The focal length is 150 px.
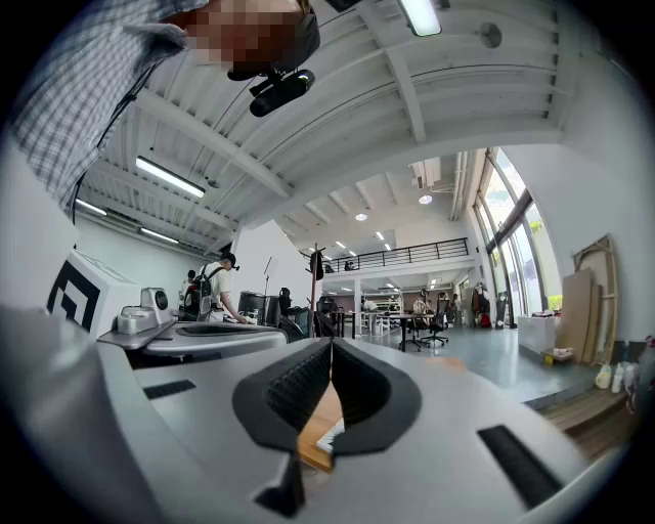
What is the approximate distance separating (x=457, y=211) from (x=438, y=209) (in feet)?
2.63

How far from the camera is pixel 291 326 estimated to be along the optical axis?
115.1 centimetres

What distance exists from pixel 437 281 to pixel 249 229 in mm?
6452

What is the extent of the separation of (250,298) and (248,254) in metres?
1.02

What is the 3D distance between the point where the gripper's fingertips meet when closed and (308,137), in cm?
217.6

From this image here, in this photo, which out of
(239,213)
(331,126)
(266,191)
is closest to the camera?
(331,126)

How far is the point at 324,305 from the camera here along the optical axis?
393.7 centimetres

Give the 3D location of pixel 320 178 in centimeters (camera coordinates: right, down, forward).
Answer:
(-15.6, -117.8, 200.9)

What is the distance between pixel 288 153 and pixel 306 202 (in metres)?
0.77

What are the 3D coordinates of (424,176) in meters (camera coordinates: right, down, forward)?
(2.910, -2.718, 4.093)

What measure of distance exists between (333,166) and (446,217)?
559.4 cm

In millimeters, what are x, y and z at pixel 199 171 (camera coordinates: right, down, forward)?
(-2187, -1501, 1855)

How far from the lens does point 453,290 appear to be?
4.87 m

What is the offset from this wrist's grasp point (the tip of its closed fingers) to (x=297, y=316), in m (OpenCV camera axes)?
(-0.304, 0.435, 1.223)

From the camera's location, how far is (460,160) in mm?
2923

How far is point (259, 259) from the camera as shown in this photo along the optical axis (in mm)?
3593

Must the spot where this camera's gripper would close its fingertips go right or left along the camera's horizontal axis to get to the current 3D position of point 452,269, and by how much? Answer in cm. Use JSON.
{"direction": "right", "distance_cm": 453.0}

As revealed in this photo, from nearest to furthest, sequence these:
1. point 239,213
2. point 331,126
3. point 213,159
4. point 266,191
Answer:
point 331,126 → point 213,159 → point 266,191 → point 239,213

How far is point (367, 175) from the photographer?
1776mm

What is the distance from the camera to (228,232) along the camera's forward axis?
3538 millimetres

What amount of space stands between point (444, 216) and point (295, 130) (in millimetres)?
6174

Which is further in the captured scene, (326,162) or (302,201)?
(302,201)

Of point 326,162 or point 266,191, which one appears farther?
point 266,191

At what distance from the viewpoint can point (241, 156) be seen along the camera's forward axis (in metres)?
1.60

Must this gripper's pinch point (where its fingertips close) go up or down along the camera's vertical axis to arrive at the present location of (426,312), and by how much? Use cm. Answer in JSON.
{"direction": "down", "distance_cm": 62.6}

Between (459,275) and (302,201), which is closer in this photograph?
(302,201)

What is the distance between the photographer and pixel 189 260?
385.1 centimetres
